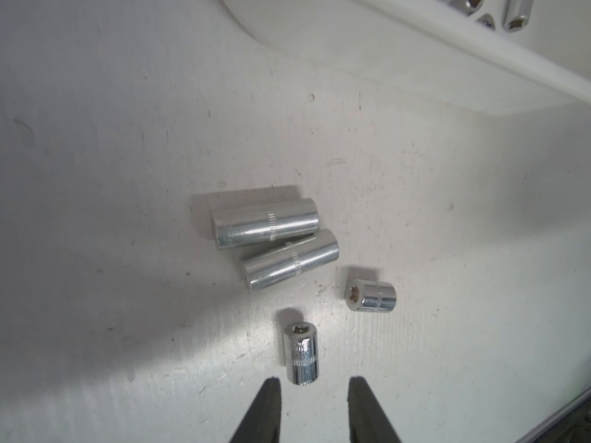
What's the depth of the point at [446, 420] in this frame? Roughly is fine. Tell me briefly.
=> Approximately 21 cm.
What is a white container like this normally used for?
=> It is normally used for storing and sorting small items.
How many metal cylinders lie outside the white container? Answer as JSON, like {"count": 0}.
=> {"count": 4}
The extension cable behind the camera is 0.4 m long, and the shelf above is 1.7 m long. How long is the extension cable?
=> 0.4 m
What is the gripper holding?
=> The gripper isn't holding anything.
